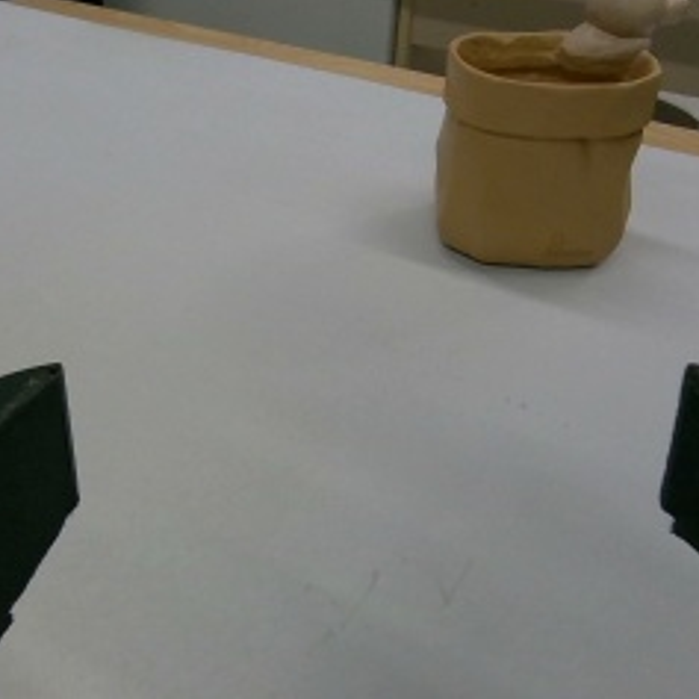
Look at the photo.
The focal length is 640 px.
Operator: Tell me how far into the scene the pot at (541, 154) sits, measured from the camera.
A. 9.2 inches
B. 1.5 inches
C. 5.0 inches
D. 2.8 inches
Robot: A
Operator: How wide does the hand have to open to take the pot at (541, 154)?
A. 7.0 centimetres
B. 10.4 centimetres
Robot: A
